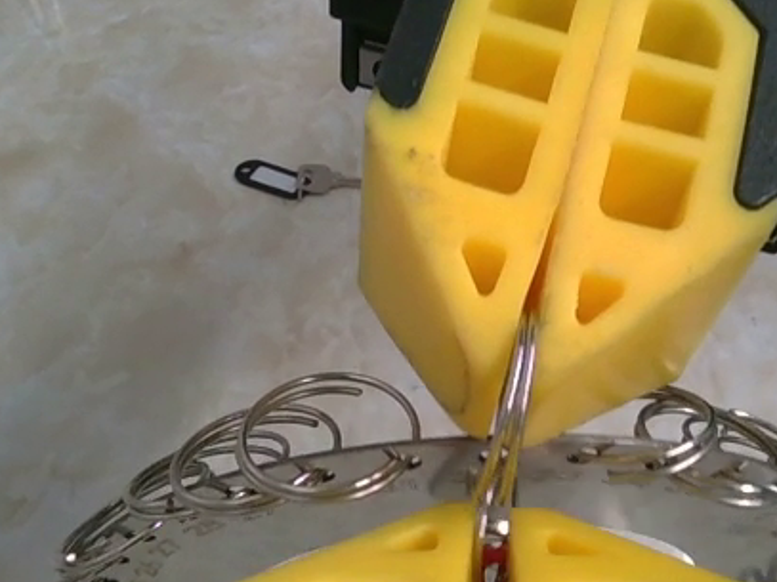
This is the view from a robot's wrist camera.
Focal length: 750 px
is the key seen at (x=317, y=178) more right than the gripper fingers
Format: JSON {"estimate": false}
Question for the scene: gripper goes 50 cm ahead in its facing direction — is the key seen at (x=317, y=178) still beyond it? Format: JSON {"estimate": false}
